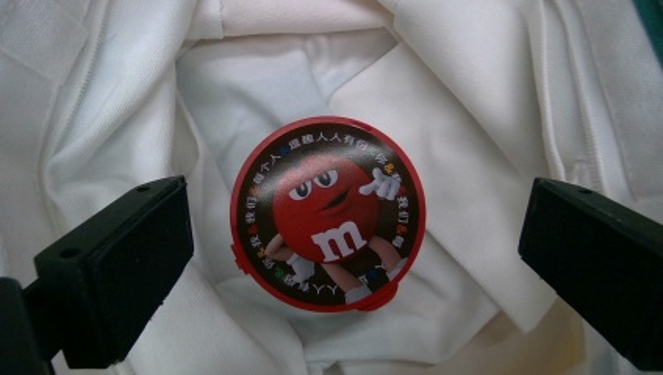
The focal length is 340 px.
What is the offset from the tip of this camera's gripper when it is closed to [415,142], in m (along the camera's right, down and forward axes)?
(0.036, -0.027, 0.077)

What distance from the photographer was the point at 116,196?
0.452 feet

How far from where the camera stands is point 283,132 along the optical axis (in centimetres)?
11.3

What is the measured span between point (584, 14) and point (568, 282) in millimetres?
117

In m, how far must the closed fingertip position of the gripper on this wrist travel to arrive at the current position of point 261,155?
0.035

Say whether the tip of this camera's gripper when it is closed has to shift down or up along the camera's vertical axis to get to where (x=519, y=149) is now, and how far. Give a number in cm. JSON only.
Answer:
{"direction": "up", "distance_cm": 2.0}

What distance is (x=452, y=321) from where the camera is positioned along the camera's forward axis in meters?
0.164

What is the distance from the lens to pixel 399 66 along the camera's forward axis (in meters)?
0.189

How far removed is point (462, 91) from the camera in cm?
16.3

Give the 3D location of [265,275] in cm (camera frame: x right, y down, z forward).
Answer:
(-2.1, 2.8, 10.8)

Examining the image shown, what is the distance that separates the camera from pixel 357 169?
11.0cm

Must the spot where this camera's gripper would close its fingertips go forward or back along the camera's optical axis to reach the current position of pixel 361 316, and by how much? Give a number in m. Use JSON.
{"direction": "forward", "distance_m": 0.042}

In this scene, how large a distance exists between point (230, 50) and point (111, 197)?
10.2 cm

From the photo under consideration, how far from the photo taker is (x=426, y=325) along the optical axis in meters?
0.165

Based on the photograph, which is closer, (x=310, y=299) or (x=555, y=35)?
(x=310, y=299)

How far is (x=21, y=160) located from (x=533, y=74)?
0.679 feet

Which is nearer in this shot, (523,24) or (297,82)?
(523,24)

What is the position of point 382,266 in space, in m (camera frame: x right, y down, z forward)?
(0.016, 0.025, 0.108)

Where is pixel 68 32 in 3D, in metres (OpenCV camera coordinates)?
(-0.095, -0.056, 0.122)

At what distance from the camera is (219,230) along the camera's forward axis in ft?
0.577

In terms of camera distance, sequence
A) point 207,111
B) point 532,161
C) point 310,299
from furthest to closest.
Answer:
point 207,111, point 532,161, point 310,299

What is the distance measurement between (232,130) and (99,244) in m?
0.137

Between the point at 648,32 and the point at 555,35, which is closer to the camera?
the point at 648,32

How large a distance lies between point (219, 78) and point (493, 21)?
0.142 metres

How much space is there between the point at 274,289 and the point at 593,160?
0.122m

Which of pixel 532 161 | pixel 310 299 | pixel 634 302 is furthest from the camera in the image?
pixel 532 161

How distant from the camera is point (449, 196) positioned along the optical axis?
0.586 ft
